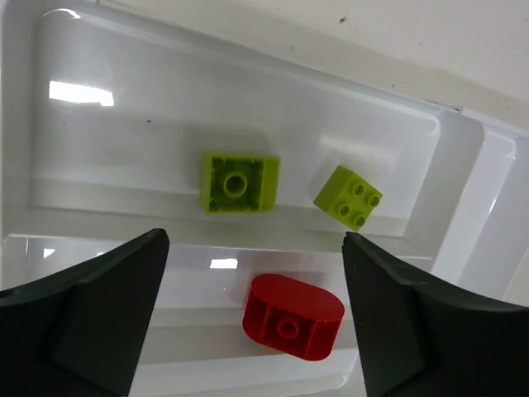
The lime green lego @ <345, 198> width? Use mm. 35
If I'm looking through this camera, how far away is the lime green lego @ <345, 198>? Use mm. 210
